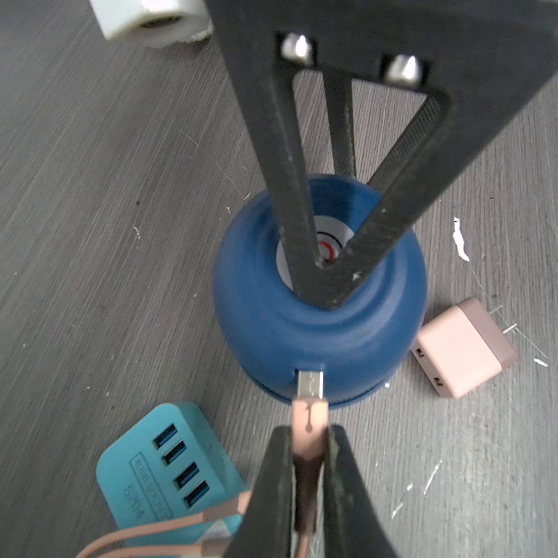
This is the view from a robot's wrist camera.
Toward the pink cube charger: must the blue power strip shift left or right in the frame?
right
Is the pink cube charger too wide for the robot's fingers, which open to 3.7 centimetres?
yes
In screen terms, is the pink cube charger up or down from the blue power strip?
up
